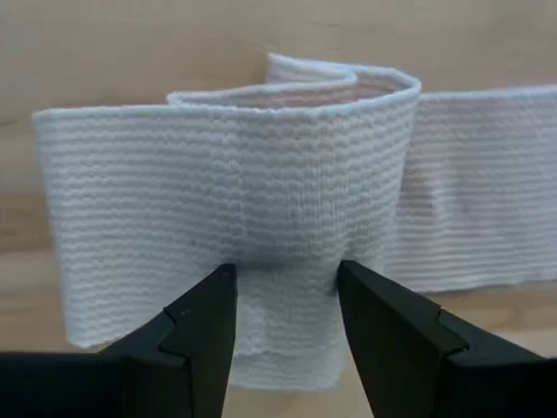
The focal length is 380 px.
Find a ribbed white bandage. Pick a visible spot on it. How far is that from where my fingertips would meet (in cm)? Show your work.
Where the fingertips would meet: at (285, 277), depth ≈ 11.0 cm
Ribbed white bandage: at (251, 175), depth ≈ 10.2 cm
Forward = object depth - fingertip depth = 10.2 - 11.0 = -0.8 cm
Right of the fingertips ≈ -1.0 cm
Down from the fingertips ≈ -2.9 cm
Total distance = √(forward² + right² + down²) = √((-0.8)² + (-1.0)² + (-2.9)²) = 3.2 cm
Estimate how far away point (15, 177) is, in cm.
13.3
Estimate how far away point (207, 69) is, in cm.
12.2
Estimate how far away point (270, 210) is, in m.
0.10
